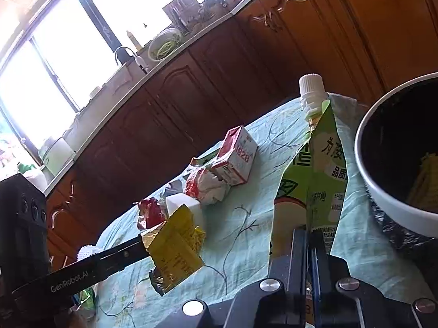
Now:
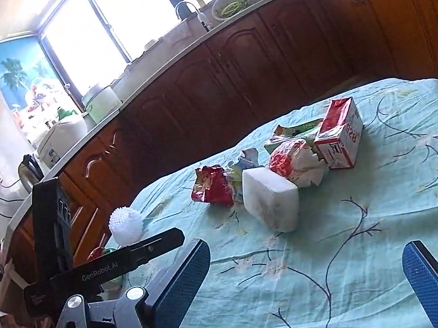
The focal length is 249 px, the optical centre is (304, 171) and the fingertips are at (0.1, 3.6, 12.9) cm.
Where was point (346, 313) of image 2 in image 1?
[235, 289]
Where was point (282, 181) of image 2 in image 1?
[191, 201]
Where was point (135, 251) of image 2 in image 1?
[105, 260]
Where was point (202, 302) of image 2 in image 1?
[151, 304]
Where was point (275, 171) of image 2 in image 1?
[189, 195]
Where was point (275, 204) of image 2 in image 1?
[186, 219]
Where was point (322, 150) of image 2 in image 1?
[219, 172]
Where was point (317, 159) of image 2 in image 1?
[218, 180]
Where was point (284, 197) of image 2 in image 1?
[191, 212]
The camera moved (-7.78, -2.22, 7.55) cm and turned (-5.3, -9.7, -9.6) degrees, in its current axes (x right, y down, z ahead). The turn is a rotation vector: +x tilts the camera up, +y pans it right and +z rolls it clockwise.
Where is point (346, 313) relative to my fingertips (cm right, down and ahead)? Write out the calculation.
In image 1: (235, 289)
Lens distortion: too large to triangulate
Depth: about 16.5 cm
Right of the camera: about 3.2 cm
Down from the camera: about 10.8 cm
Offset = (right, down, depth) - fingertips = (3.2, 10.8, 16.5) - (0.1, 3.6, 12.9) = (3.1, 7.2, 3.6) cm
Would the fingertips close on that exact spot? no
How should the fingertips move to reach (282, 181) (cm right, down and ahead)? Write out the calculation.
In image 1: (191, 201)
Lens distortion: too large to triangulate
Depth: about 25.2 cm
Right of the camera = (x - centre x) * depth / focal length = (282 - 304) * 25.2 / 249 = -2.2 cm
Down from the camera = (y - centre y) * depth / focal length = (181 - 171) * 25.2 / 249 = 1.0 cm
Offset = (right, down, depth) - fingertips = (-2.2, 1.0, 25.2) - (0.1, 3.6, 12.9) = (-2.3, -2.6, 12.3) cm
Would the fingertips close on that exact spot? no
